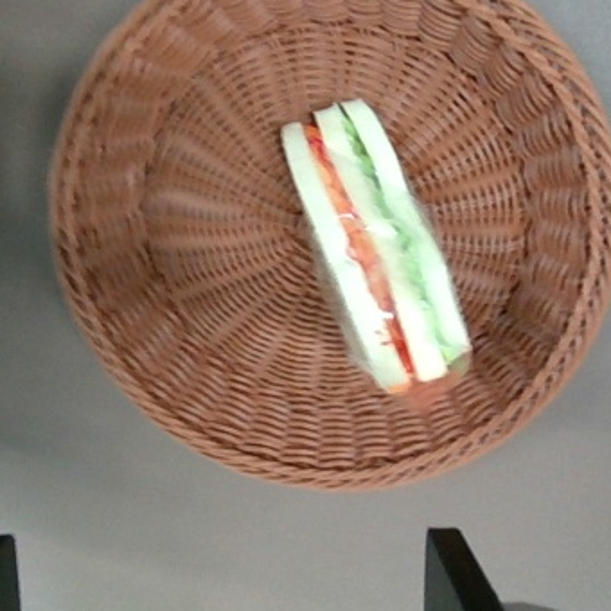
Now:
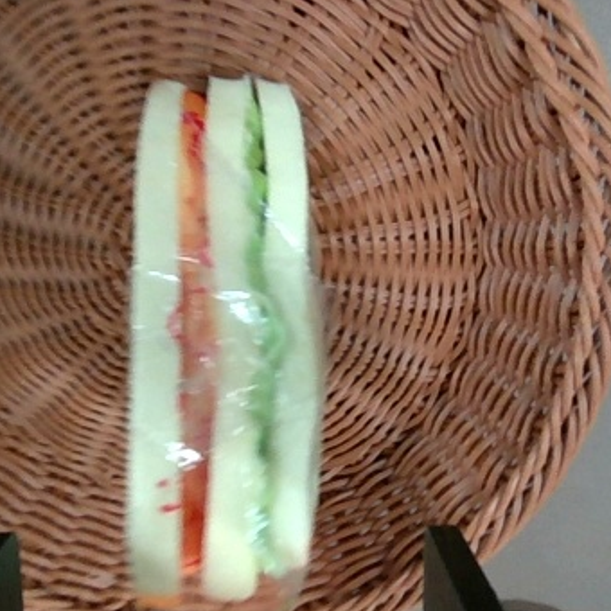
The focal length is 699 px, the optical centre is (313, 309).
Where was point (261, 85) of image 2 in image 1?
[346, 105]
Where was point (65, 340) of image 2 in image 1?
[274, 308]
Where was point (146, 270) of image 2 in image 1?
[321, 230]
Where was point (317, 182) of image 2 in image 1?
[397, 149]
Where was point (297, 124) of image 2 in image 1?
[375, 120]
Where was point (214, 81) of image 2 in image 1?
[316, 114]
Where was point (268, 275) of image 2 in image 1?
[391, 208]
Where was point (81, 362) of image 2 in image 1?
[288, 319]
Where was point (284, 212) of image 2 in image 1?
[387, 172]
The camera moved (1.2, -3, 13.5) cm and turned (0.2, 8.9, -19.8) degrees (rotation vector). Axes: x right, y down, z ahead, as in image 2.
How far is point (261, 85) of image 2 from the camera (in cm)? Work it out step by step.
Same point in image 1: (346, 105)
Lens distortion: small
Corrected for the turn = (346, 105) rotated by (-0.2, -8.9, 19.8) degrees = (306, 113)
Disparity in x = 306 - 261 = 45 px
Pixels from centre = 306 - 313 = -7 px
Depth = (focal length * move right - pixels from centre * move ahead) / disparity = (699 * 1.2 - (-7) * 13.5) / 45 = (838.8 - (-94.5)) / 45 = 933.3 / 45 = 20.7 cm
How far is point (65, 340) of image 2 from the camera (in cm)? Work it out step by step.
Same point in image 1: (274, 308)
Lens distortion: small
Corrected for the turn = (274, 308) rotated by (-0.2, -8.9, 19.8) degrees = (168, 278)
Disparity in x = 168 - 65 = 103 px
Pixels from centre = 168 - 313 = -145 px
Depth = (focal length * move right - pixels from centre * move ahead) / disparity = (699 * 1.2 - (-145) * 13.5) / 103 = (838.8 - (-1957.5)) / 103 = 2796.3 / 103 = 27.1 cm
